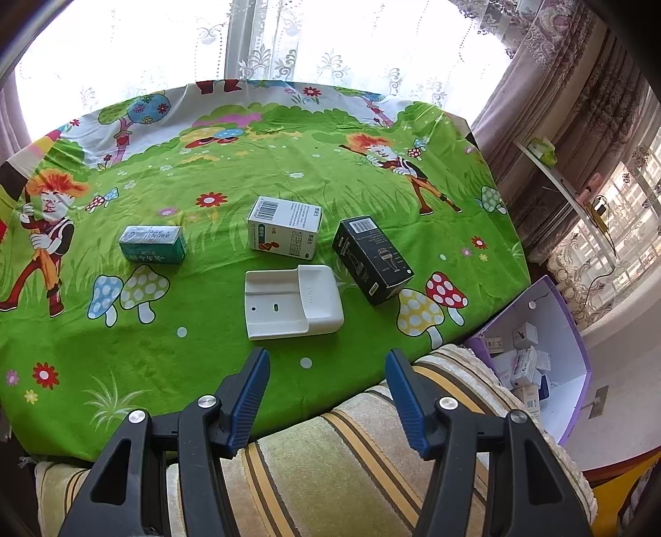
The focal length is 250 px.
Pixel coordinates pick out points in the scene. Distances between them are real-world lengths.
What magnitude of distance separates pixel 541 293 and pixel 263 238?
522 mm

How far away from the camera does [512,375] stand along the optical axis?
31.7cm

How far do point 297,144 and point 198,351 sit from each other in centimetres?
36.2

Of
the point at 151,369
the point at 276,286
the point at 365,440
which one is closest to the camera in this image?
the point at 365,440

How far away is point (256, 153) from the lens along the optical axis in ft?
1.161

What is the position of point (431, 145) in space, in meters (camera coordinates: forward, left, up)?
(0.456, -0.228, 0.303)

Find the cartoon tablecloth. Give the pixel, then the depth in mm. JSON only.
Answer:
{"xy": [174, 343], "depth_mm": 186}

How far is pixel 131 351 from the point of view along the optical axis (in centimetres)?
17.1

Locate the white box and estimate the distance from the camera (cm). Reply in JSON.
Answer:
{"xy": [284, 228], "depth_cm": 22.7}

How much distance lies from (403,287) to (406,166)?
29.8cm

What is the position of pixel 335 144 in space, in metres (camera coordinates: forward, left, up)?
(0.418, -0.017, 0.259)

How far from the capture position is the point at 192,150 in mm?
336

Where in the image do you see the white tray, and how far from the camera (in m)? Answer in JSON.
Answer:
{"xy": [291, 302], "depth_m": 0.232}

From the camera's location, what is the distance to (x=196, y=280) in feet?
0.728

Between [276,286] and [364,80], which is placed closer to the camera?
[276,286]

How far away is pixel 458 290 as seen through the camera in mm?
290

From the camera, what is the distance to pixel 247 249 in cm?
25.4

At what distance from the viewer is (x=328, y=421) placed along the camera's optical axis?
0.164m

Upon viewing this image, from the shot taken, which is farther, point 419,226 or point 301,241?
point 419,226

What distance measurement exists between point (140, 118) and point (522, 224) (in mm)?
1943
